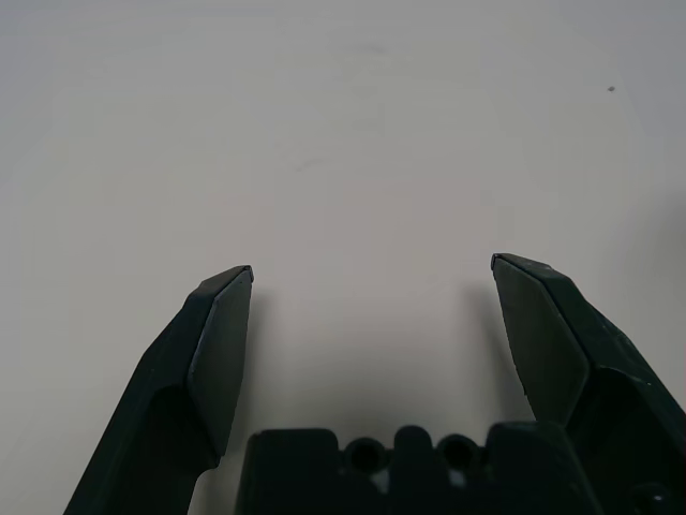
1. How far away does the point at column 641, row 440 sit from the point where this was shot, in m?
0.069m
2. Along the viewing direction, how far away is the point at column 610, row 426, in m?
0.076m
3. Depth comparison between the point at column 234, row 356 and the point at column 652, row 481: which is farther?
the point at column 234, row 356
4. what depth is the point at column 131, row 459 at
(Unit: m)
0.066m
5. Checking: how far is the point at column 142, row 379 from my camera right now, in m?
0.078m
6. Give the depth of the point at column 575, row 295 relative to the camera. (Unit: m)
0.093m
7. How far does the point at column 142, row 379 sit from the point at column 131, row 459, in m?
0.015m
